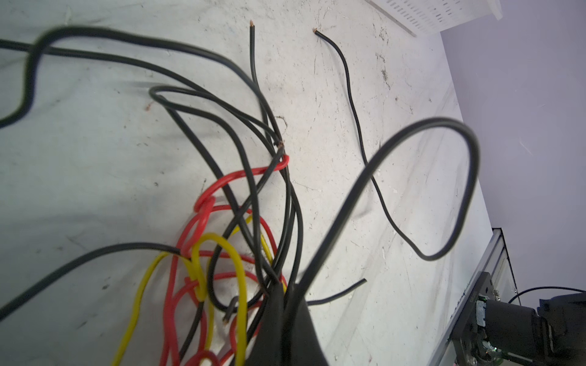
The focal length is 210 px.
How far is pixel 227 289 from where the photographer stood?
0.120 metres

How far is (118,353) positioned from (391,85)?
0.358 metres

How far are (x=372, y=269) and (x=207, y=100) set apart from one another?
0.650 feet

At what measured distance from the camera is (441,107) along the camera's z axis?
0.413 m

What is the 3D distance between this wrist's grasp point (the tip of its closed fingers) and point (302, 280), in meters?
0.013

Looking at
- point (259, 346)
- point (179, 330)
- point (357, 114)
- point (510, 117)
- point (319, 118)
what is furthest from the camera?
point (510, 117)

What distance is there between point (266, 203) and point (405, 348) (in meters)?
0.211

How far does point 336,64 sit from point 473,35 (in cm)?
53.0

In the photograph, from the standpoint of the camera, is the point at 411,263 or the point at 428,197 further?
the point at 428,197

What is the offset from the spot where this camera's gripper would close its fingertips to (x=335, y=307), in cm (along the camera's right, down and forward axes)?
(4.0, 4.5, 7.2)

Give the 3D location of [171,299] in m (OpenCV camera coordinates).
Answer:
(-0.055, 0.053, 0.097)

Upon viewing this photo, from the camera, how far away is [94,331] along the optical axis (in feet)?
0.285

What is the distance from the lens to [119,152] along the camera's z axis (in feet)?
0.331

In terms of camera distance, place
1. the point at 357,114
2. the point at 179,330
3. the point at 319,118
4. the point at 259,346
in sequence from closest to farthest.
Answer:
the point at 259,346, the point at 179,330, the point at 319,118, the point at 357,114

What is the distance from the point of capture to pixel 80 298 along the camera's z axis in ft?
0.282

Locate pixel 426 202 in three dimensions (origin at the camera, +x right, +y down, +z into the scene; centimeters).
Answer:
(20.1, 3.0, 29.8)

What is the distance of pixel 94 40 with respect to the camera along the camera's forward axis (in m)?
0.102

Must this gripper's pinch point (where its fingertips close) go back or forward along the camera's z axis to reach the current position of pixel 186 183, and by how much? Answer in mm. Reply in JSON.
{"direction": "forward", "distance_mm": 22}

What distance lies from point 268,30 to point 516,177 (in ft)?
2.141

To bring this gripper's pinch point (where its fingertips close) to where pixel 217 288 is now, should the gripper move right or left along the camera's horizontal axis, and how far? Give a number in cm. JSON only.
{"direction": "left", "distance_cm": 3.9}

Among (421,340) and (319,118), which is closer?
(319,118)

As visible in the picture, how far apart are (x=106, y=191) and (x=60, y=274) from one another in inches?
1.33

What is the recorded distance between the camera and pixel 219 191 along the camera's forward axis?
126 millimetres

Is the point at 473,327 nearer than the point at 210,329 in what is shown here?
No

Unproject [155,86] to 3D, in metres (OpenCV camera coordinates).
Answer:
(-0.073, -0.048, 0.114)

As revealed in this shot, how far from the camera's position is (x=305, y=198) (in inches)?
6.51

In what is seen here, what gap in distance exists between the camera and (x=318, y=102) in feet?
0.633
